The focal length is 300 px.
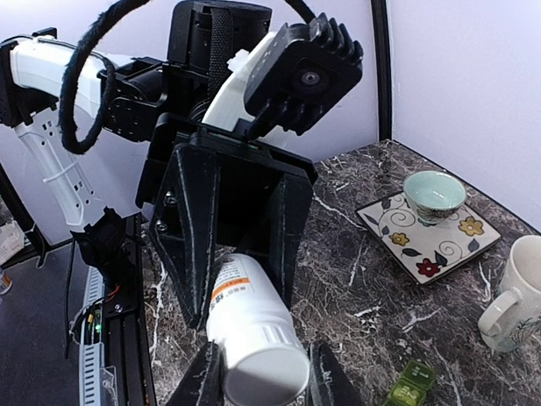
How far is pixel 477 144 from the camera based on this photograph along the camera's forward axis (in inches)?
21.59

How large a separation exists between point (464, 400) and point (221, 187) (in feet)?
1.208

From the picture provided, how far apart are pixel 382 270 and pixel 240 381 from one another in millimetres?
414

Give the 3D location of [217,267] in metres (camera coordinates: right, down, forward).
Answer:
(-0.022, 0.027, 0.124)

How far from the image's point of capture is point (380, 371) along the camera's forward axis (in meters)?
0.317

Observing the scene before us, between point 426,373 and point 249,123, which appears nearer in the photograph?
point 249,123

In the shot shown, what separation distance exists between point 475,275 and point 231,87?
46.1 centimetres

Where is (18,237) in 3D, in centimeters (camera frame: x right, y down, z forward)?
(-72.1, 9.9, 64.8)

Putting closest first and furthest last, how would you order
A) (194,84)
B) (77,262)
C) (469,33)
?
(194,84) < (469,33) < (77,262)

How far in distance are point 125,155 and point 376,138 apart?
705mm

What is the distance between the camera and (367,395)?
296 millimetres

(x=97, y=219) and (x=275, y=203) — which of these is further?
(x=97, y=219)

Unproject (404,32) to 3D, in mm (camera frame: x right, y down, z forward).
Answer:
(340, -427, 623)

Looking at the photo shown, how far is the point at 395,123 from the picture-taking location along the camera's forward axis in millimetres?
805

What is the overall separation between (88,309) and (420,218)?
0.639m

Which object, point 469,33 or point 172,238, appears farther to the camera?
point 469,33

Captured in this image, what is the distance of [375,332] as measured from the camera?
1.192ft

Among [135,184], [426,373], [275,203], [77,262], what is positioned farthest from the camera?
[135,184]

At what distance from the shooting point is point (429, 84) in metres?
0.624

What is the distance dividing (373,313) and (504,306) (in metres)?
0.193

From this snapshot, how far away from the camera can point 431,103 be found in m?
0.641

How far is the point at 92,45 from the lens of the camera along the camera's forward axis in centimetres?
8.9

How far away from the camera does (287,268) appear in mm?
135
